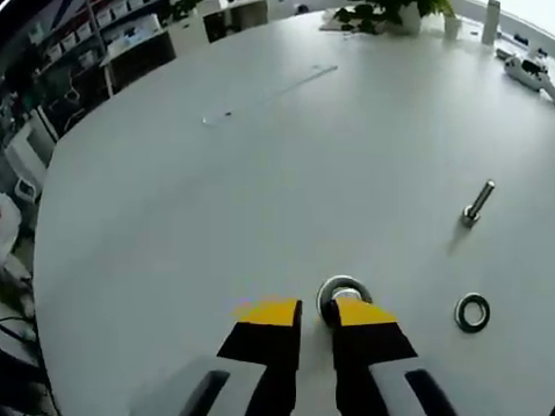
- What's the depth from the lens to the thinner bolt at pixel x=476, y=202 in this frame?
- 0.171 m
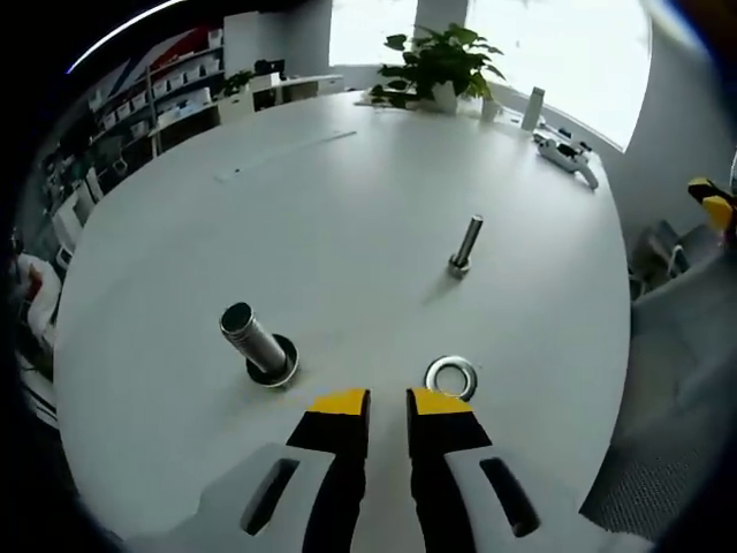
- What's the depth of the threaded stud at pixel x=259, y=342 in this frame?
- 0.104 m
